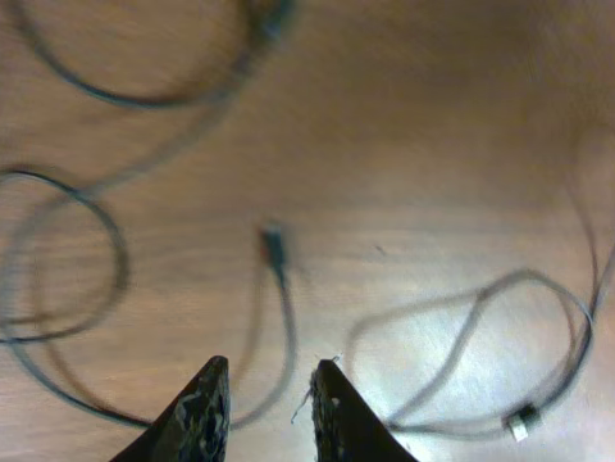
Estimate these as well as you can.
Input: Under 20 inches from the camera, the spot at 329,116?
Output: Yes
Input: What's the range from the camera to the spot at 381,109? Use inches.
Output: 11.2 inches
Input: Ranking the spot at 162,256 and the spot at 359,288 by distance from the camera, which comes out farther?
Output: The spot at 359,288
Input: I need to know which of the spot at 354,195 and the spot at 516,384 is farther from the camera.
Output: The spot at 516,384
Input: Is distance camera to the spot at 118,399 smaller than 20 inches?
Output: Yes
Input: Distance, the spot at 359,288 to the spot at 329,116? Use inches.
Output: 4.8 inches
